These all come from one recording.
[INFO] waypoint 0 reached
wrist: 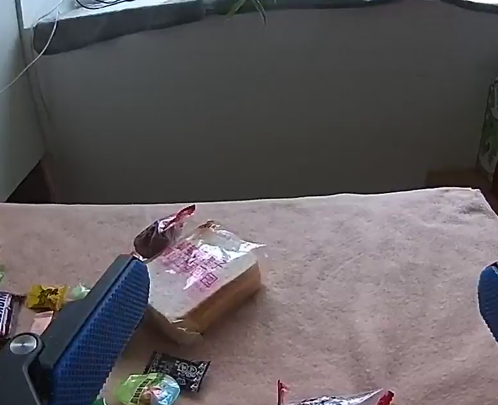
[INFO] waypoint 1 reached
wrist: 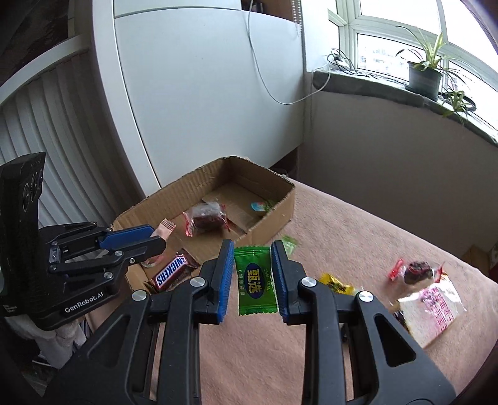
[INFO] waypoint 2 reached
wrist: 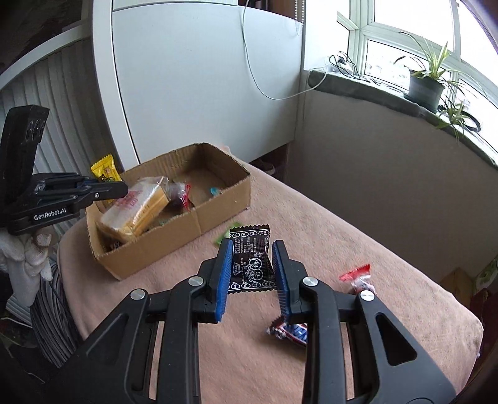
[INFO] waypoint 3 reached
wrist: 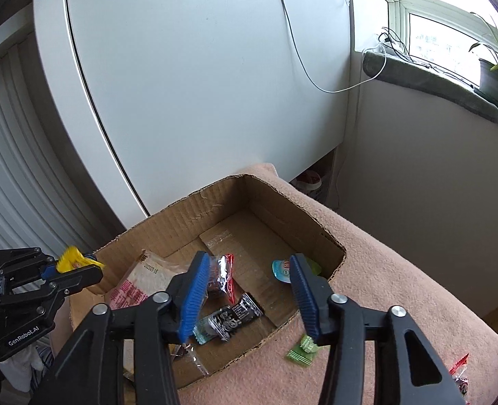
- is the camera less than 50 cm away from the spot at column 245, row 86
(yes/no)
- Yes.
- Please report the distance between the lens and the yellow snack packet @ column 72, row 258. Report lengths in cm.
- 12.6 cm.
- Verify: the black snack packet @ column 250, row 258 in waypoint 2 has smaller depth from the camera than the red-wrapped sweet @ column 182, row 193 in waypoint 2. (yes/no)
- Yes.
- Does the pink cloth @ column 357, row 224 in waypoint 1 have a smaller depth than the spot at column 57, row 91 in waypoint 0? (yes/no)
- Yes.
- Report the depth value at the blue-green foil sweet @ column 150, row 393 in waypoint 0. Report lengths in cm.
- 24.5 cm.
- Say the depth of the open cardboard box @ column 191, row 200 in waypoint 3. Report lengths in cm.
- 24.0 cm.
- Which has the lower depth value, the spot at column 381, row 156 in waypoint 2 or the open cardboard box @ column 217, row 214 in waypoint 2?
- The open cardboard box @ column 217, row 214 in waypoint 2.
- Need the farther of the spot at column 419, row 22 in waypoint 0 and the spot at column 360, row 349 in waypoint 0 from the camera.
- The spot at column 419, row 22 in waypoint 0.
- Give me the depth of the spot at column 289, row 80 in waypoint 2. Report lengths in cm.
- 58.5 cm.
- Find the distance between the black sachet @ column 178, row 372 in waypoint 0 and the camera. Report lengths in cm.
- 27.4 cm.
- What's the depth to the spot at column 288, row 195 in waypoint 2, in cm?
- 33.8 cm.
